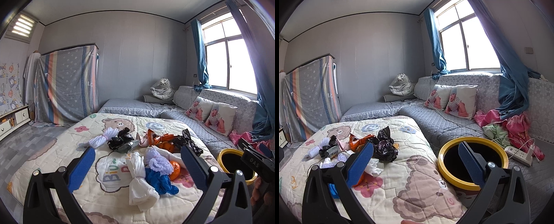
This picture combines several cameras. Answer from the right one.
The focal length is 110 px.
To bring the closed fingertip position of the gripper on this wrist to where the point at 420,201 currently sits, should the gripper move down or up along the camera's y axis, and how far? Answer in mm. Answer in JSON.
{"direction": "down", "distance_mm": 144}

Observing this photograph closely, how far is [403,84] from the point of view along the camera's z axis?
230.4 centimetres

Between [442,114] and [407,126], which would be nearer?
[407,126]

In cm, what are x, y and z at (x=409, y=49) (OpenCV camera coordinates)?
(-17.0, -161.6, 238.5)

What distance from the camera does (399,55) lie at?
233.1 centimetres

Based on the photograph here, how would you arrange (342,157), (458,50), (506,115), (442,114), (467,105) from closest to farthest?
1. (342,157)
2. (506,115)
3. (467,105)
4. (442,114)
5. (458,50)

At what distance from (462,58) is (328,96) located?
102.38 inches

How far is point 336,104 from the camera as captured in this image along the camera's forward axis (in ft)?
5.337

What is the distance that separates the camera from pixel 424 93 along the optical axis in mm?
2066

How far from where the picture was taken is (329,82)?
4.618ft

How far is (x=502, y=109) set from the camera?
619 millimetres

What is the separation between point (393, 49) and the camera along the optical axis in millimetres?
2223

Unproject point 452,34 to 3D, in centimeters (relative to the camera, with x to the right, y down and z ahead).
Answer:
(74.1, -160.5, 165.7)

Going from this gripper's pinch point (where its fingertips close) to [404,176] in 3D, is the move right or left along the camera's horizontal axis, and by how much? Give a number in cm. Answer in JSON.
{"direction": "left", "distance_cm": 3.2}

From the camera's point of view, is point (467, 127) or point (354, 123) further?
point (467, 127)

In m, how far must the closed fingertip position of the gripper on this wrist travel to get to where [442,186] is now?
0.173

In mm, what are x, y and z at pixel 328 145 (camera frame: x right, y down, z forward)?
(-401, 153, 339)

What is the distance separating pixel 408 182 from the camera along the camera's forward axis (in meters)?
0.210

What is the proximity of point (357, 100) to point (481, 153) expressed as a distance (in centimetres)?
247.9

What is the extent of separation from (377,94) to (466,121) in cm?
205.2

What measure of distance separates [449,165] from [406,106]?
1.347 meters

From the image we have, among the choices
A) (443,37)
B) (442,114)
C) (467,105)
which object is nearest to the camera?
(467,105)

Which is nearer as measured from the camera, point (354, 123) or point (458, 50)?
point (354, 123)

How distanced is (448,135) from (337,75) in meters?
2.534

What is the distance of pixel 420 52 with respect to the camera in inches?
99.06

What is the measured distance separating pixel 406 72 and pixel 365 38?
1399mm

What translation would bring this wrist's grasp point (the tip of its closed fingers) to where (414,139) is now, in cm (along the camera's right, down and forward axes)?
(-0.8, 7.6, 29.0)
